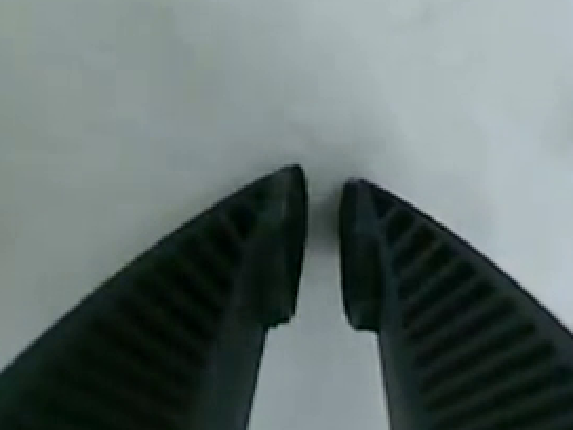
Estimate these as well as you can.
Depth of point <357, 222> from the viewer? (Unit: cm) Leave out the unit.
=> 12.0
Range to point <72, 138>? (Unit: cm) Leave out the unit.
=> 13.5
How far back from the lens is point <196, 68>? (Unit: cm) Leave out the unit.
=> 13.0
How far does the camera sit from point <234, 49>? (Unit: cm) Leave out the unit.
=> 12.9
